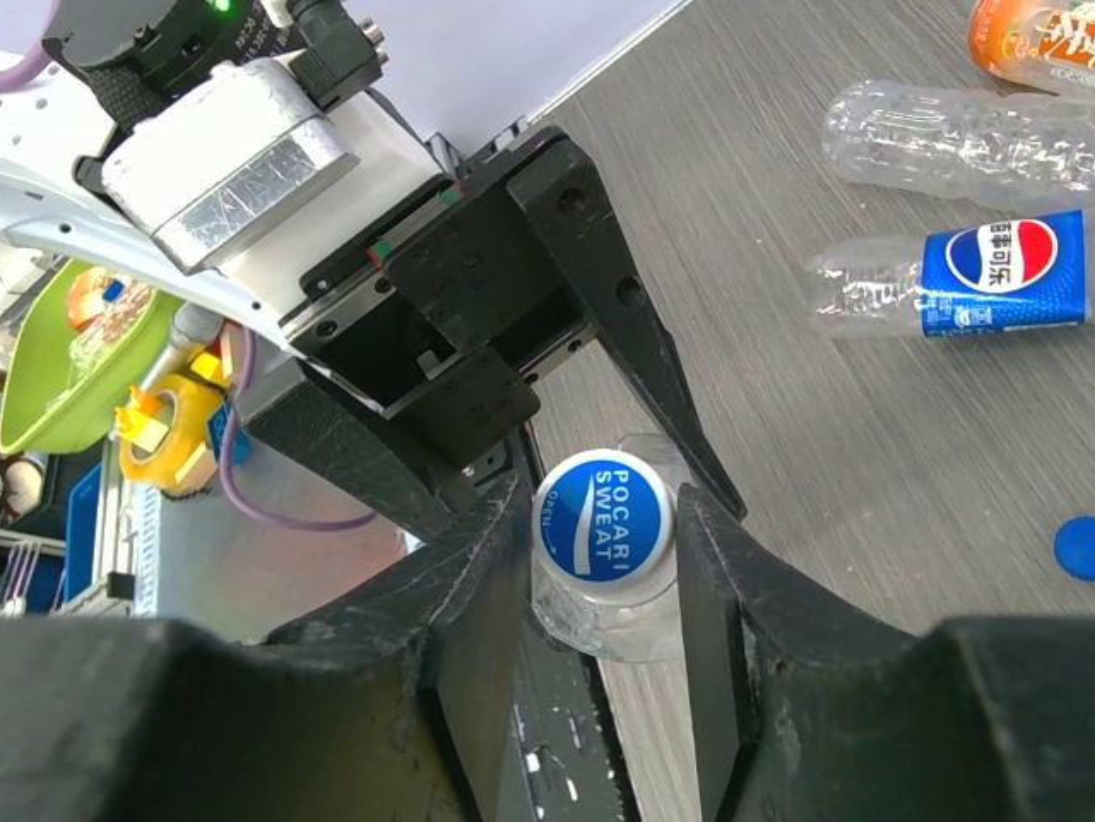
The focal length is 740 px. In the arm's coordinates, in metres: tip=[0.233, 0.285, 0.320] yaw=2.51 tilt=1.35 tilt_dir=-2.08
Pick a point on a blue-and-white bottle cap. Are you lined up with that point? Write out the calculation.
Blue-and-white bottle cap: at (603, 497)
Spot straight below the gripper: (599, 496)
Offset right in the picture ≈ 0.001 m
Offset up in the picture ≈ -0.002 m
Picture right, in the arm's axes = (cos(yaw), sin(yaw)) = (cos(2.51), sin(2.51)) = (-0.807, 0.590)
Picture up, in the arm's axes = (-sin(yaw), cos(yaw)) = (-0.590, -0.807)
Move = offset right × picture right + offset up × picture up = 0.001 × (-0.807, 0.590) + (-0.002) × (-0.590, -0.807) = (0.000, 0.002) m
Target = tip + move = (0.233, 0.285) + (0.000, 0.002) = (0.233, 0.287) m
Distance to move = √(0.000² + 0.002²) = 0.002 m
Lined up (within 0.02 m)? 0.002 < 0.02, so yes
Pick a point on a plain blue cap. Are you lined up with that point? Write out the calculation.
Plain blue cap: at (1092, 548)
Spot straight below the gripper: (599, 496)
Offset right in the picture ≈ 0.103 m
Offset up in the picture ≈ 0.043 m (measured in the arm's xy plane; from this camera angle, the point appears below the landing spot)
Picture right, in the arm's axes = (cos(yaw), sin(yaw)) = (cos(2.51), sin(2.51)) = (-0.807, 0.590)
Picture up, in the arm's axes = (-sin(yaw), cos(yaw)) = (-0.590, -0.807)
Move = offset right × picture right + offset up × picture up = 0.103 × (-0.807, 0.590) + 0.043 × (-0.590, -0.807) = (-0.108, 0.026) m
Target = tip + move = (0.233, 0.285) + (-0.108, 0.026) = (0.125, 0.311) m
Distance to move = √((-0.108)² + 0.026²) = 0.111 m
Lined up (within 0.02 m)? 0.111 ≥ 0.02, so no
